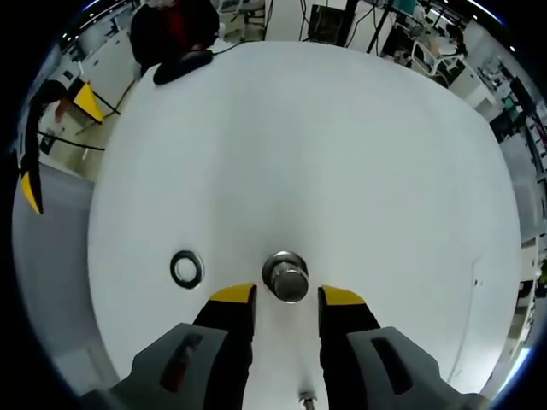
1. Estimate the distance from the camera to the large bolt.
Around 8.3 cm
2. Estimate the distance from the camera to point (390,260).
Around 15.1 cm
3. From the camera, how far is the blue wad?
I can't see the blue wad here.
